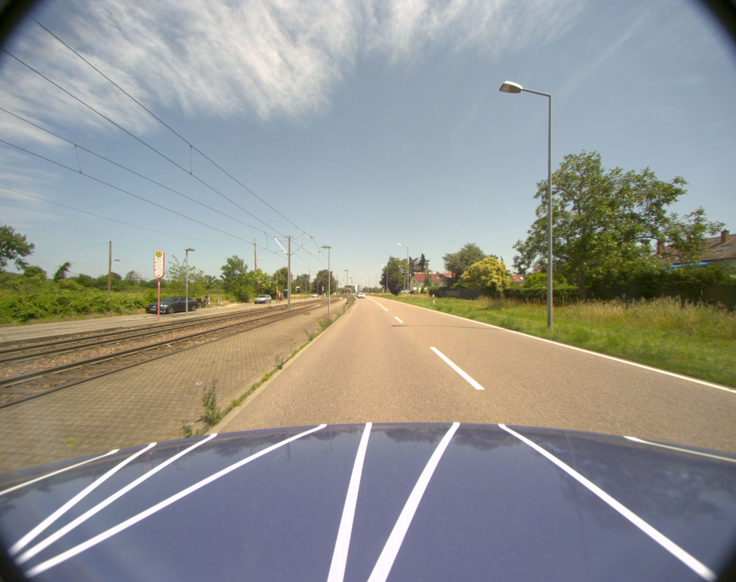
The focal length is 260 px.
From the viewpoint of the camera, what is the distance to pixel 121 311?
756 inches

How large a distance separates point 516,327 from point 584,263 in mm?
10273

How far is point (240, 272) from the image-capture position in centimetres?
4048

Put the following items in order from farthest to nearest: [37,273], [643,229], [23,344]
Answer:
[37,273] → [643,229] → [23,344]

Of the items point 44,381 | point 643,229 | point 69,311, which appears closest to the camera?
point 44,381

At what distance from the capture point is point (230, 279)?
38.9 metres

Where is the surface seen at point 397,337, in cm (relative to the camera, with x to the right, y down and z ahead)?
(100, 155, 919)

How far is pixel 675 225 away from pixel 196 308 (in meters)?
36.6

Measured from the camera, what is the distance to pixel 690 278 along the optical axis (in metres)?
13.8

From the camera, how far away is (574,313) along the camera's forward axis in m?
12.2

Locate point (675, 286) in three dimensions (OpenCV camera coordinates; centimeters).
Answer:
(1721, -40, 1455)

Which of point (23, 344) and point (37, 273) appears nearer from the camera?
point (23, 344)

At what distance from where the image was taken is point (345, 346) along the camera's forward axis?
7.87m

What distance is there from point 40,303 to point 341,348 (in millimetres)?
19222

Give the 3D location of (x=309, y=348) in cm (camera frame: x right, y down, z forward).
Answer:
(-180, 164, 782)

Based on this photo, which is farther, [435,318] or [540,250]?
[540,250]

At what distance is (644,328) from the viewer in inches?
348

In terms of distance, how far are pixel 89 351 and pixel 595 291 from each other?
28760 mm

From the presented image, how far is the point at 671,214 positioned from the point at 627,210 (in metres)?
1.98

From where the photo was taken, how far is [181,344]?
9.15 metres

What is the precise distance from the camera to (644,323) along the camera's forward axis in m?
9.11

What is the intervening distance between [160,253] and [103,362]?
10.1 meters

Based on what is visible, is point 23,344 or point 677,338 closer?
point 677,338
